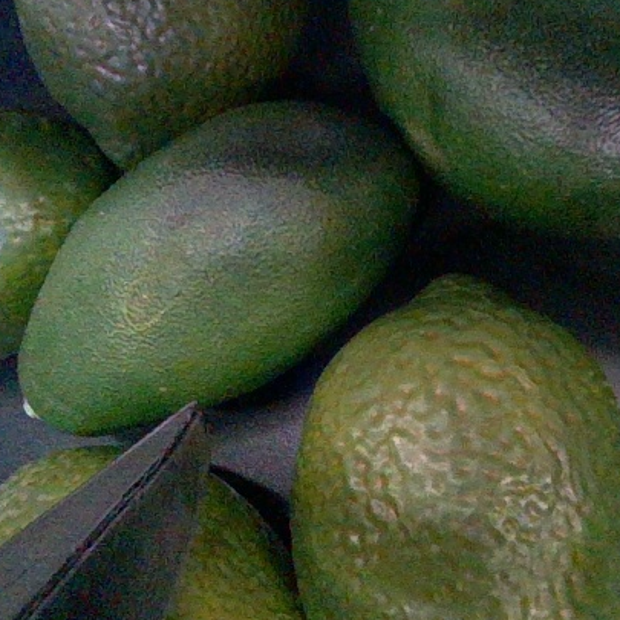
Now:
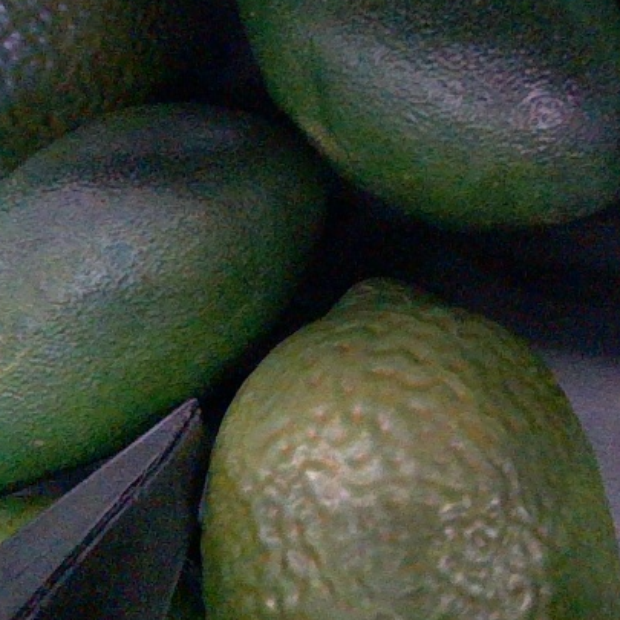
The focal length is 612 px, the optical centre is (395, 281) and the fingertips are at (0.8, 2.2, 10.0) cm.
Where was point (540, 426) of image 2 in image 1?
[591, 422]
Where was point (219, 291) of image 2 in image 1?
[331, 272]
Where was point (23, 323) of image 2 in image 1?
[167, 286]
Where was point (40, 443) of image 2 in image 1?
[163, 390]
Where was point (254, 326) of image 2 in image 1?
[352, 305]
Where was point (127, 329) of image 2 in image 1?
[253, 299]
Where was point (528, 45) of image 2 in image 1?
out of view
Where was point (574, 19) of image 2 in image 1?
out of view
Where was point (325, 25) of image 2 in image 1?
[449, 50]
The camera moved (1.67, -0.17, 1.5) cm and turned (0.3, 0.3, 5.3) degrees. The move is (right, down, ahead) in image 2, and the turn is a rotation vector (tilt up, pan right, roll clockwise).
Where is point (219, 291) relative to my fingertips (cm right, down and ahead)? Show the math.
Match in image 1: (331, 272)
Lens distortion: small
Without the rotation = (331, 272) rotated by (-0.3, -0.3, -5.3) degrees = (327, 281)
Shift in x = 327 - 219 = 108 px
Pixels from centre = 327 - 395 = -68 px
Depth = (focal length * move right - pixels from centre * move ahead) / shift = (612 * 1.67 - (-68) * 1.5) / 108 = (1022.04 - (-102)) / 108 = 1124.04 / 108 = 10.4 cm
Right of the camera = (x - centre x) * depth / focal length = (219 - 395) * 10.4 / 612 = -3.0 cm
Down from the camera = (y - centre y) * depth / focal length = (291 - 281) * 10.4 / 612 = 0.2 cm
From the fingertips = (right, down, depth) - fingertips = (-3.0, 0.2, 10.4) - (0.8, 2.2, 10.0) = (-3.8, -2.0, 0.4) cm
Between the fingers? maybe
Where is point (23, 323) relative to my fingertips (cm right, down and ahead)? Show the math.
Match in image 1: (167, 286)
Lens distortion: small
Without the rotation = (167, 286) rotated by (-0.3, -0.3, -5.3) degrees = (165, 310)
Shift in x = 165 - 23 = 142 px
Pixels from centre = 165 - 395 = -230 px
Depth = (focal length * move right - pixels from centre * move ahead) / shift = (612 * 1.67 - (-230) * 1.5) / 142 = (1022.04 - (-345)) / 142 = 1367.04 / 142 = 9.6 cm
Right of the camera = (x - centre x) * depth / focal length = (23 - 395) * 9.6 / 612 = -5.8 cm
Down from the camera = (y - centre y) * depth / focal length = (323 - 281) * 9.6 / 612 = 0.7 cm
From the fingertips = (right, down, depth) - fingertips = (-5.8, 0.7, 9.6) - (0.8, 2.2, 10.0) = (-6.6, -1.5, -0.4) cm
Between the fingers? no
